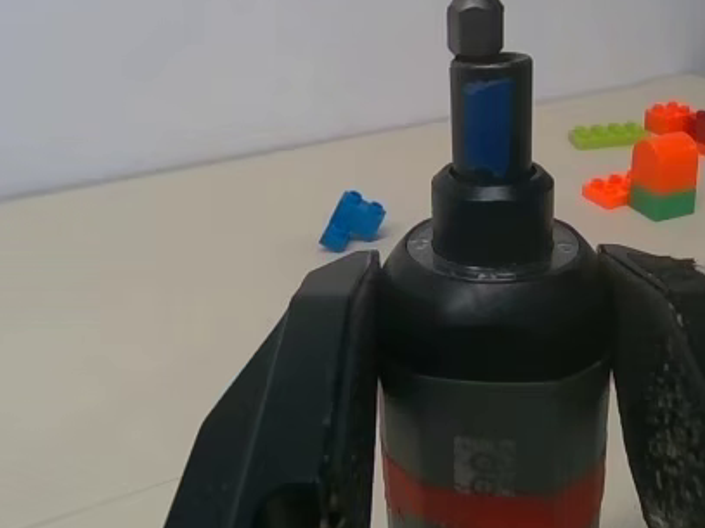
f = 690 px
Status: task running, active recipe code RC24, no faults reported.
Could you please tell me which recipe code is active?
RC24
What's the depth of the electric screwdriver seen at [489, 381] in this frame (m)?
Roughly 0.083 metres.
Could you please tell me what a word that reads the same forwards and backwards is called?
A palindrome
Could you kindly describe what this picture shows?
A dark gripper holds a black and grey cylindrical tool with a metal tip upright above a pale surface, with colourful plastic bricks scattered behind it next to a light wall.
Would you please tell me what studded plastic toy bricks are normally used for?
They are normally clicked together to build things during play.
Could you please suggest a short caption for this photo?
Gripper holding a tool near toy bricks
